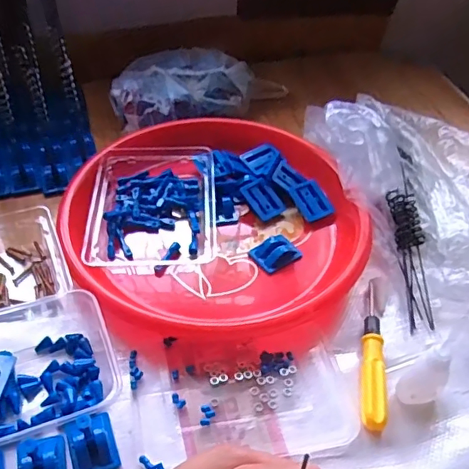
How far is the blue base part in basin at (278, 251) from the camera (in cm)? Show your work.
Edge pixels: (257, 265), (291, 242)
Actual span parallel to the image plane ≈ 3.9 cm
Span in pixels = sqrt((291 - 257)^2 + (265 - 242)^2) = 41 px
Focal length ≈ 500 px
Depth = focal length * actual span / span in pixels = 500 * 3.9 / 41 = 47.6 cm
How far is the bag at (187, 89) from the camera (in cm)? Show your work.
Edge pixels: (113, 112), (286, 88)
Actual span parallel to the image plane ≈ 22.5 cm
Span in pixels = sqrt((286 - 113)^2 + (112 - 88)^2) = 175 px
Depth = focal length * actual span / span in pixels = 500 * 22.5 / 175 = 64.3 cm
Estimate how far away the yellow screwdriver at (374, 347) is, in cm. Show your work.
Edge pixels: (373, 278), (372, 433)
Actual span parallel to the image plane ≈ 12.8 cm
Span in pixels = sqrt((373 - 372)^2 + (433 - 278)^2) = 155 px
Depth = focal length * actual span / span in pixels = 500 * 12.8 / 155 = 41.3 cm
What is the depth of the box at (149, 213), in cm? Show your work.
Edge pixels: (89, 209), (215, 209)
Actual span parallel to the image plane ≈ 13.0 cm
Span in pixels = 215 - 89 = 126 px
Depth = focal length * actual span / span in pixels = 500 * 13.0 / 126 = 51.6 cm
